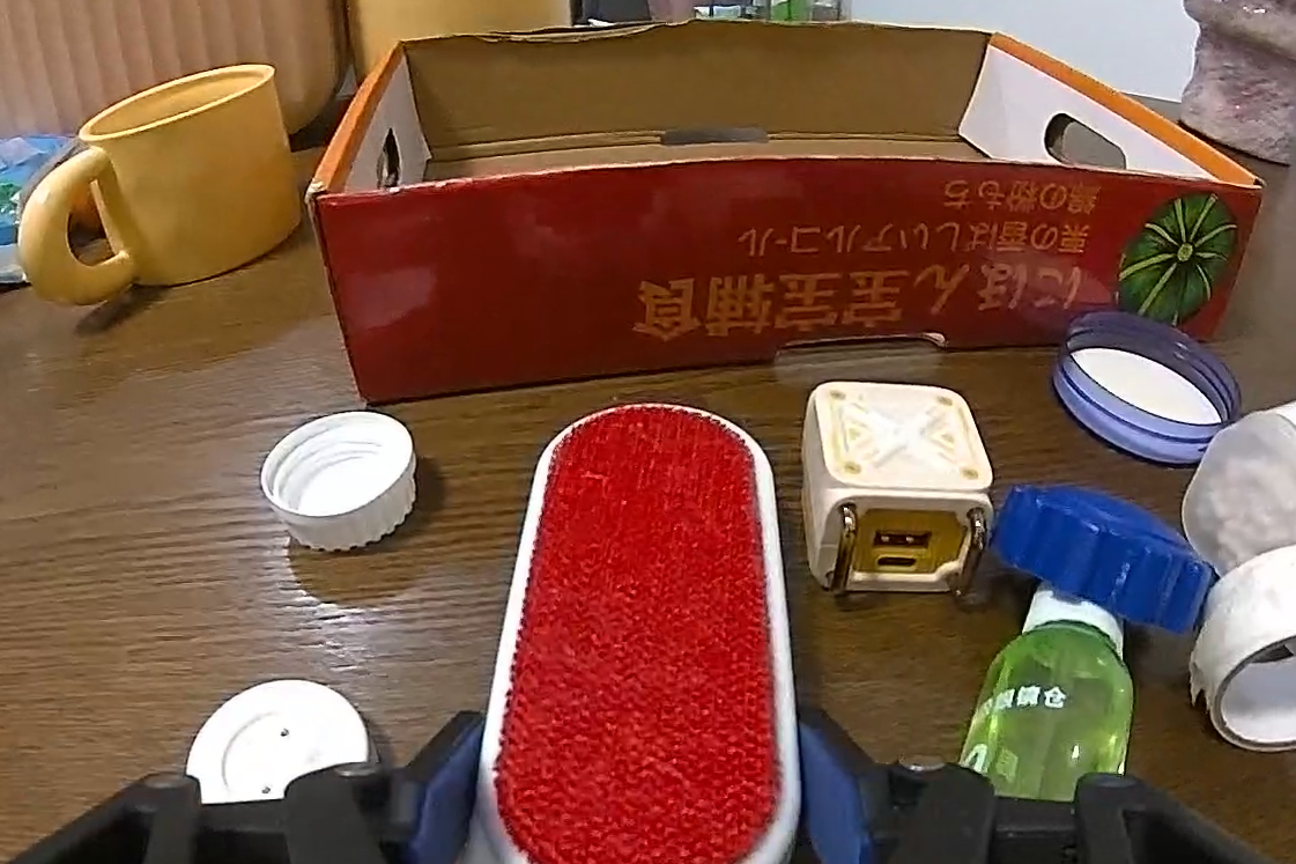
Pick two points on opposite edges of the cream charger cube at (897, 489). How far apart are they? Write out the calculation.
Physical size ≈ 5.1 cm
Edges: (897, 384), (897, 592)
Size in the image = 592 - 384 = 208 px
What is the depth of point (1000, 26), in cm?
119.3
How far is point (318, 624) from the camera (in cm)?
19.6
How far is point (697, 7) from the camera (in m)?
2.214
